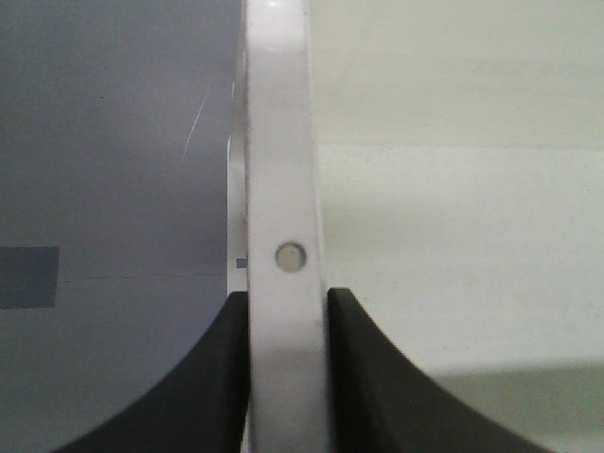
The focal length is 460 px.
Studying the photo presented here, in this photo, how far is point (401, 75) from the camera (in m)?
0.238

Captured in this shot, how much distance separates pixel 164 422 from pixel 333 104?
0.232m

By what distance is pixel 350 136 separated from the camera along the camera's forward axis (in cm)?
34.2

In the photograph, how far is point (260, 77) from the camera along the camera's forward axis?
4.18 inches

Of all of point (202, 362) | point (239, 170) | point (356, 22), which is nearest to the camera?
point (202, 362)

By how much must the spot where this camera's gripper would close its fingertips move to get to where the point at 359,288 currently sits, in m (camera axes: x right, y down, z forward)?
(0.045, 0.025, 0.186)

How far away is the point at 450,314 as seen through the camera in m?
0.312

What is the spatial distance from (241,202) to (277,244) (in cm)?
36.9

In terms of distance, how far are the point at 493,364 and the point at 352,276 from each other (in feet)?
0.351

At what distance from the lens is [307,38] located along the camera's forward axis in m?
0.111

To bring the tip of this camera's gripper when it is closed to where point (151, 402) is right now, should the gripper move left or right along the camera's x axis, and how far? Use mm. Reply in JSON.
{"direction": "left", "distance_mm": 21}

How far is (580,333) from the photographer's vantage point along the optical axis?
32.8 cm

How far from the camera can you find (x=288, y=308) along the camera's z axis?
9.2cm

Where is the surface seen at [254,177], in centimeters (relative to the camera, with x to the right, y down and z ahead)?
(-0.8, -0.6, 9.9)

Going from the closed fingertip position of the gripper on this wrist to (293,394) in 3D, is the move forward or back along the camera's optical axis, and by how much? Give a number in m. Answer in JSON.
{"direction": "back", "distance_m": 0.032}

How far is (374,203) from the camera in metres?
0.340

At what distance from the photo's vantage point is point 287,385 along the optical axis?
0.290 feet

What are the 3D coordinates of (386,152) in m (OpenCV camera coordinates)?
(0.076, -0.042, 0.370)

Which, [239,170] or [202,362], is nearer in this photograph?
[202,362]

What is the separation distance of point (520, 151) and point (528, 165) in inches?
0.58

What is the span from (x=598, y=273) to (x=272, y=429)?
357mm

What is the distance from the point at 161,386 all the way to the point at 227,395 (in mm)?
15

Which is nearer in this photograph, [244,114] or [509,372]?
[244,114]

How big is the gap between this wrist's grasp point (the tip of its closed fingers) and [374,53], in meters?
0.139

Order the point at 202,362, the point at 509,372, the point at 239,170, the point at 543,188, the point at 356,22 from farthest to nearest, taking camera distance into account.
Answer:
the point at 239,170 > the point at 543,188 > the point at 509,372 > the point at 356,22 > the point at 202,362

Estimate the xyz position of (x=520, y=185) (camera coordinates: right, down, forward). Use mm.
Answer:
(187, -16, 382)
